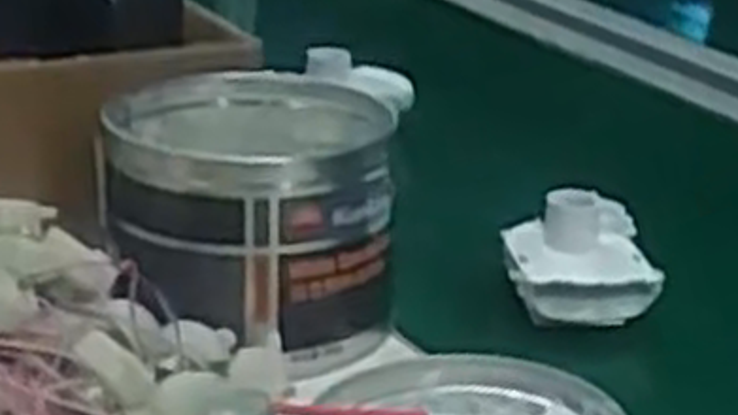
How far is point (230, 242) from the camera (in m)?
0.632
